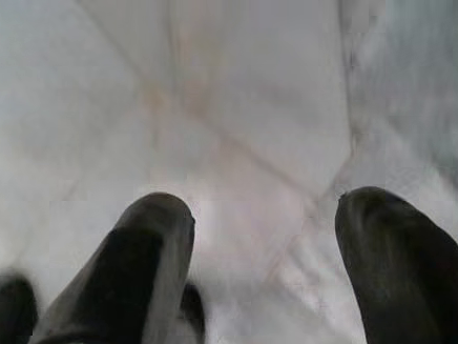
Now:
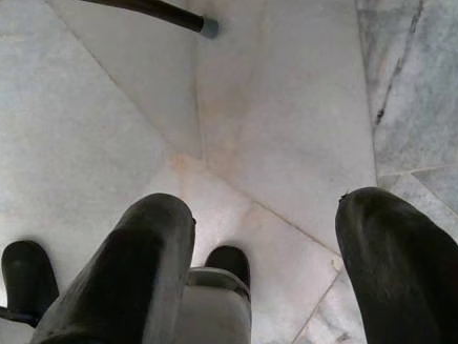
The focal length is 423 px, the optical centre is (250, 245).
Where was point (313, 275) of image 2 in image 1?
[286, 215]
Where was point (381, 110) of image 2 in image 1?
[355, 54]
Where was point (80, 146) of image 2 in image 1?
[50, 77]
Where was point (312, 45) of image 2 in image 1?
out of view
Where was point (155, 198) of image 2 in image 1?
on the gripper
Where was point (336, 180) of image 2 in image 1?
[311, 122]
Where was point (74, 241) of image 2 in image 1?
[41, 175]
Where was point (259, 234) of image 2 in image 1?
[233, 173]
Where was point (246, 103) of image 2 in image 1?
[222, 41]
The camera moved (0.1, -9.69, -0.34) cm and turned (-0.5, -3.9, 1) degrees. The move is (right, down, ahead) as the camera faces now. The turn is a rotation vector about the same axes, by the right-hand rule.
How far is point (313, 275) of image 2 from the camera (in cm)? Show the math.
Match in image 1: (286, 215)
Lens distortion: small
Corrected for the turn = (286, 215) rotated by (0.5, 3.9, -1) degrees = (315, 210)
Parallax in y = 210 − 275 = -65 px
Pixels from centre = 210 − 245 = -35 px
Depth = (focal length × move down − pixels from centre × move ahead) / parallax = (423 × (-9.69) − (-35) × (-0.34)) / (-65) = (-4098.87 − 11.9) / (-65) = -4110.77 / (-65) = 63.2 cm
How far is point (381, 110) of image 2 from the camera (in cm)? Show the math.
Match in image 1: (355, 54)
Lens distortion: small
Corrected for the turn = (355, 54) rotated by (0.5, 3.9, -1) degrees = (383, 44)
Parallax in y = 44 − 110 = -66 px
Pixels from centre = 44 − 245 = -201 px
Depth = (focal length × move down − pixels from centre × move ahead) / parallax = (423 × (-9.69) − (-201) × (-0.34)) / (-66) = (-4098.87 − 68.34) / (-66) = -4167.21 / (-66) = 63.1 cm
